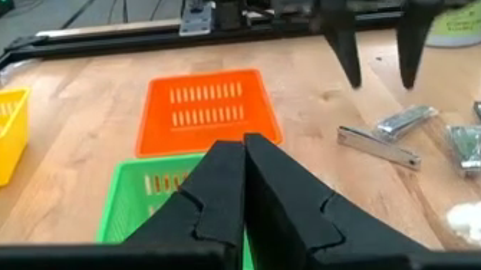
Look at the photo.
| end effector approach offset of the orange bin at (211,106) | 0.349 m |
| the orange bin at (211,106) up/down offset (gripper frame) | down 0.149 m |
